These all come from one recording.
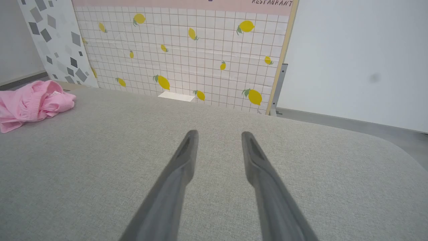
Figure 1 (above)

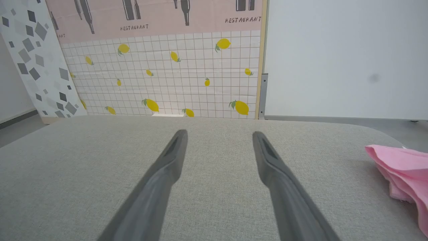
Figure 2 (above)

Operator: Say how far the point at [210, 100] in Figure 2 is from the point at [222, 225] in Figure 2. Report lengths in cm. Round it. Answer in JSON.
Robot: {"answer_cm": 85}
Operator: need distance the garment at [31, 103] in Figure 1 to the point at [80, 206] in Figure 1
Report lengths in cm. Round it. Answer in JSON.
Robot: {"answer_cm": 32}
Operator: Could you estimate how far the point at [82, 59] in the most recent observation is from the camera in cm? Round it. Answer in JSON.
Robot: {"answer_cm": 105}
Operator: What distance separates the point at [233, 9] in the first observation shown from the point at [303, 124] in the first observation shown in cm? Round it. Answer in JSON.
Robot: {"answer_cm": 65}
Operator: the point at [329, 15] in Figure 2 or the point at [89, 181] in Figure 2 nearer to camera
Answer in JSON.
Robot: {"answer": "point at [89, 181] in Figure 2"}
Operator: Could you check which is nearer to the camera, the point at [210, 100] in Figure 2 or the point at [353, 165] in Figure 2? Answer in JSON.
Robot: {"answer": "point at [353, 165] in Figure 2"}
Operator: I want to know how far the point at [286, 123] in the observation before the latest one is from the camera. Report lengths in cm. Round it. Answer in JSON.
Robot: {"answer_cm": 45}
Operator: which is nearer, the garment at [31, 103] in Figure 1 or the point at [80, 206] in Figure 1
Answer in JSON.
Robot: {"answer": "point at [80, 206] in Figure 1"}
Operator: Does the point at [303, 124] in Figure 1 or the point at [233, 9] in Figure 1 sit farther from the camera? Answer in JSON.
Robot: {"answer": "point at [233, 9] in Figure 1"}
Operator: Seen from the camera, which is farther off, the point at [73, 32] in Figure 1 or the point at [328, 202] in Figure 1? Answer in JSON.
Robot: {"answer": "point at [73, 32] in Figure 1"}
